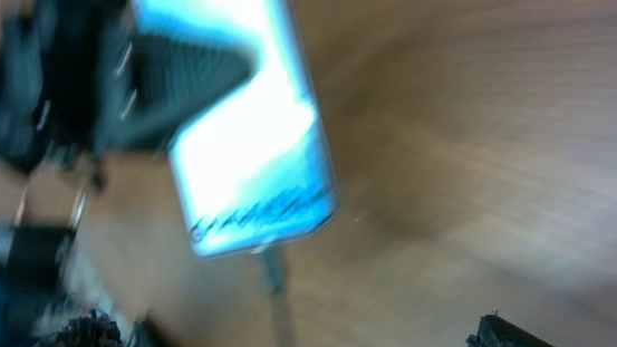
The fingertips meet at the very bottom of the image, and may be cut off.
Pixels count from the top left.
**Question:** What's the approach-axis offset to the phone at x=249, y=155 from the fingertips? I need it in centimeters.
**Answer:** 9.0cm

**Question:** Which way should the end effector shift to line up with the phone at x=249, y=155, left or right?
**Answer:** left

